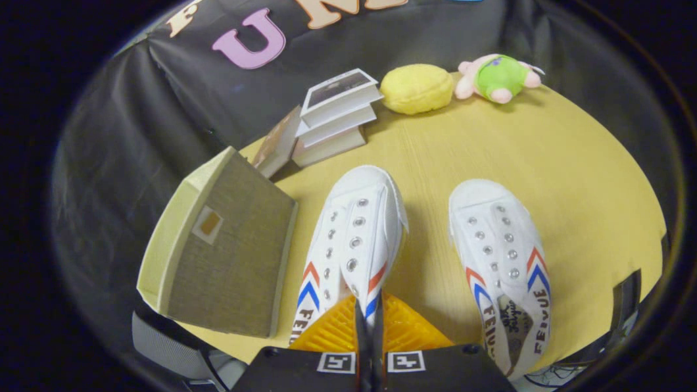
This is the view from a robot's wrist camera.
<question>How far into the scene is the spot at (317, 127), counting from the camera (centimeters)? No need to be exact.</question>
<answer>The depth is 40 centimeters.</answer>
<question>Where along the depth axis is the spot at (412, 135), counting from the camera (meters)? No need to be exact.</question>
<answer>The depth is 0.38 meters.</answer>
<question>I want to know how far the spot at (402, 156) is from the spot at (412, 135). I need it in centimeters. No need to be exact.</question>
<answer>Roughly 7 centimeters.</answer>
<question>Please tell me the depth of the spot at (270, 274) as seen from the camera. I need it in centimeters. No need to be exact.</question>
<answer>I'd estimate 29 centimeters.</answer>
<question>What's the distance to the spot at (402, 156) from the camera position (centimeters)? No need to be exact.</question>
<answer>It's about 35 centimeters away.</answer>
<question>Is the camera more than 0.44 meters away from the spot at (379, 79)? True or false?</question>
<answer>True.</answer>
